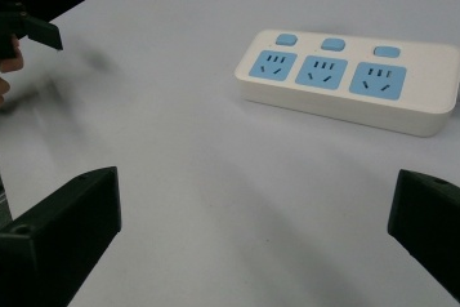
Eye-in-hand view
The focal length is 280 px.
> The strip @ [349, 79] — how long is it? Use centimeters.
roughly 16.5 cm
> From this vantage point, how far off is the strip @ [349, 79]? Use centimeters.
roughly 21.5 cm
